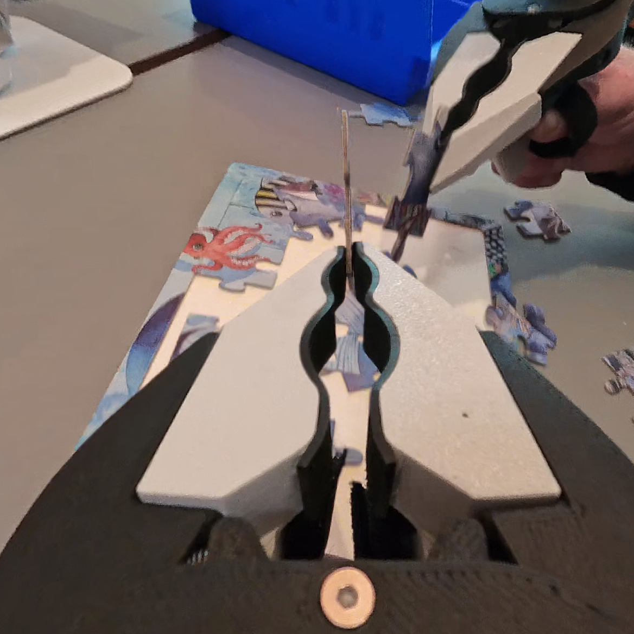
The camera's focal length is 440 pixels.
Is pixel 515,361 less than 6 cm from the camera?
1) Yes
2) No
2

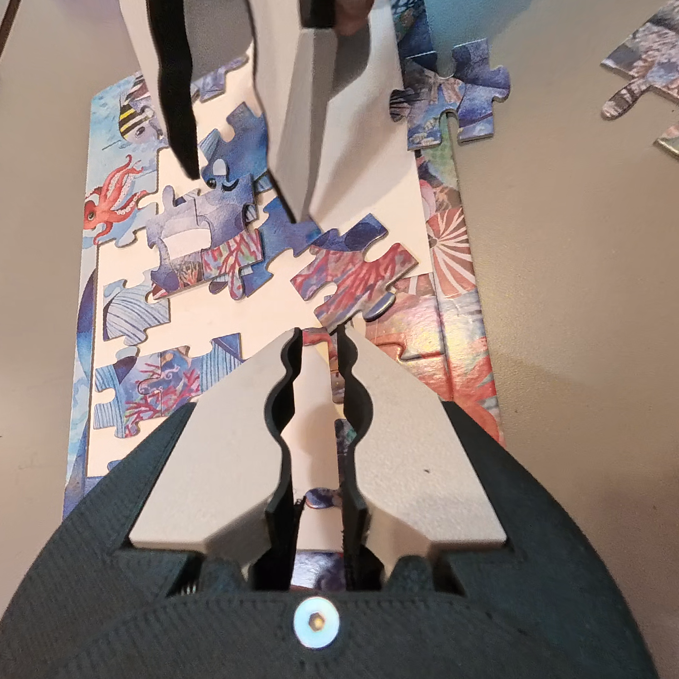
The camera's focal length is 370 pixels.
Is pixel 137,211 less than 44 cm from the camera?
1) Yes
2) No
1

